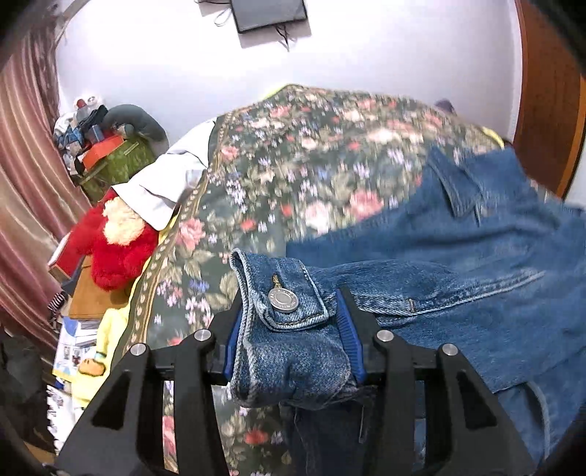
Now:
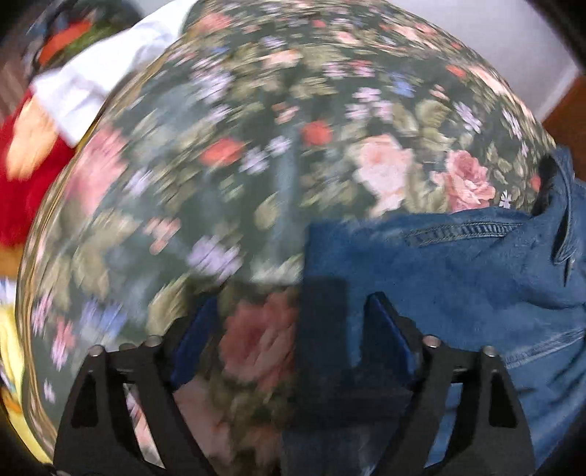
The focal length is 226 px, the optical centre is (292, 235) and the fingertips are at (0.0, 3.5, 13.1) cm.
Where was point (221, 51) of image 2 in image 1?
[238, 175]
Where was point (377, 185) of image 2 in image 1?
[316, 224]
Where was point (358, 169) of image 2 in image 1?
[306, 220]
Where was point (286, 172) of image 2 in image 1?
[276, 228]
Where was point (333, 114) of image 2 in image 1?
[292, 199]
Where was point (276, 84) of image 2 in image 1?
[266, 191]
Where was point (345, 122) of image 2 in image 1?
[297, 202]
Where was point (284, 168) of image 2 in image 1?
[275, 227]
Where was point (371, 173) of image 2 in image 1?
[312, 220]
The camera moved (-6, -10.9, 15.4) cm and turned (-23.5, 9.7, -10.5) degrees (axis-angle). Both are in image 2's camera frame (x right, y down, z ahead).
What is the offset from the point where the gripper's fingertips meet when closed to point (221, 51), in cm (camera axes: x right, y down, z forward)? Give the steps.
Same point in image 1: (238, 175)
Lens distortion: too large to triangulate
Depth ≈ 17.8 cm
Right of the camera ≈ -8.0 cm
Down from the camera ≈ -20.6 cm
From the fingertips = (right, down, depth) - fingertips = (-8.0, -20.6, 17.8) - (0.0, 3.5, 13.1) = (-8.0, -24.1, 4.7) cm
Between the fingers? no
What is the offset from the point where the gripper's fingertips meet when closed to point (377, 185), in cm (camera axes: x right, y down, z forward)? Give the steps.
Same point in image 1: (316, 224)
Lens distortion: too large to triangulate
Depth ≈ 13.7 cm
Right of the camera ≈ 5.5 cm
Down from the camera ≈ -3.3 cm
From the fingertips = (right, down, depth) - fingertips = (5.5, -3.3, 13.7) - (0.0, 3.5, 13.1) = (5.5, -6.8, 0.6) cm
Between the fingers? no
